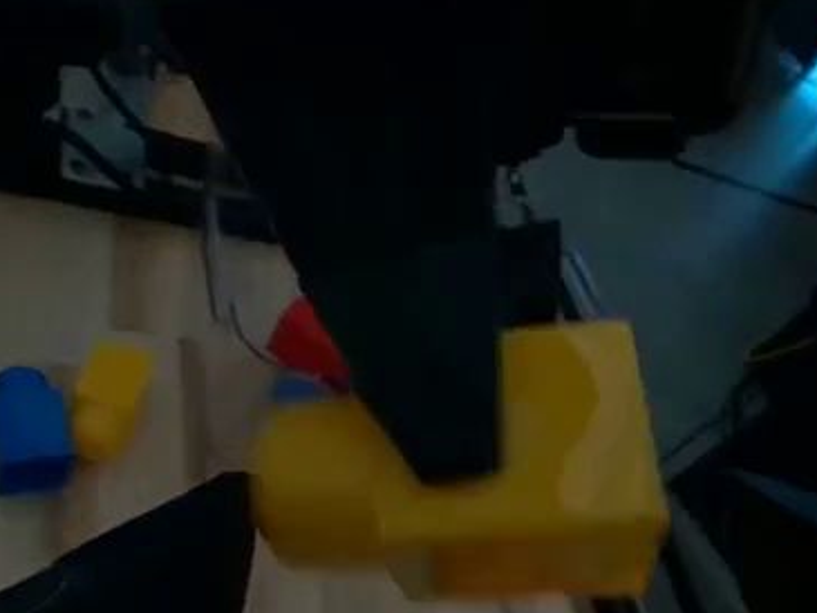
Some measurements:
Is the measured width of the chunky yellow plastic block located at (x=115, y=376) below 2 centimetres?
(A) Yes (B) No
B
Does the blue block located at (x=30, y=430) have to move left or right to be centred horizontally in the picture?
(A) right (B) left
A
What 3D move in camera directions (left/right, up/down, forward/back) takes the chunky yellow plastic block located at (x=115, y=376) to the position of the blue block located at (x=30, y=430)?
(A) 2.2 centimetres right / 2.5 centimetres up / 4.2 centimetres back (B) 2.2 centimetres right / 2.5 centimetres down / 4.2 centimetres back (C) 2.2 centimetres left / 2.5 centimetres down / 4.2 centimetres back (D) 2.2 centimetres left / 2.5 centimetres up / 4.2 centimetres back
C
